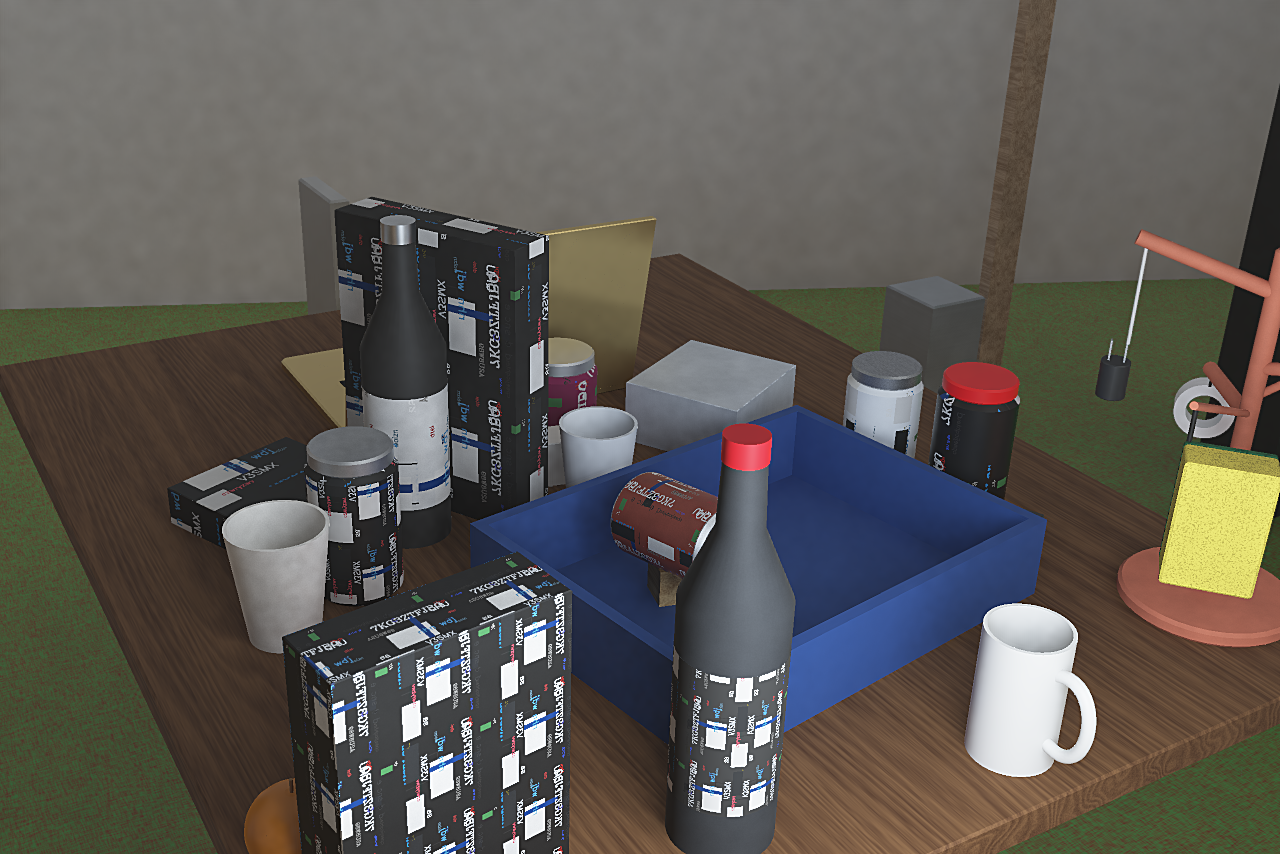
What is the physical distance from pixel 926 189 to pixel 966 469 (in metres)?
2.769

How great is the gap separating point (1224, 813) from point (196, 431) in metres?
1.538

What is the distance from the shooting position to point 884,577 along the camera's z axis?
129.3 cm

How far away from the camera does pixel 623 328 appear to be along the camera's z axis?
1603mm

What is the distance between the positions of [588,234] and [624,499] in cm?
39.7

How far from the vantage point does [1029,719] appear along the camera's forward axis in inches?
40.49

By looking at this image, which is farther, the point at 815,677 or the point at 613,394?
the point at 613,394

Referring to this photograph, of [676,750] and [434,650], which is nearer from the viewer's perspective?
[434,650]

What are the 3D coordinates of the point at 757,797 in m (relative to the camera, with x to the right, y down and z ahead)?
(0.077, 0.243, 0.943)

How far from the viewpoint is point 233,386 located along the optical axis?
5.349 ft

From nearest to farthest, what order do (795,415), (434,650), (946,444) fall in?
(434,650)
(946,444)
(795,415)

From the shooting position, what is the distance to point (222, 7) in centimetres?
348.4

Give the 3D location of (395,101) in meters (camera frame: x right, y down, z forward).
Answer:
(-0.621, -0.827, 3.646)

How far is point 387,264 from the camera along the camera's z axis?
1226 mm

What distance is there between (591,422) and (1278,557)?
1.909 meters

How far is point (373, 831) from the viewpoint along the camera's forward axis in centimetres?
83.6

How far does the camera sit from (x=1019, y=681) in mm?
1017
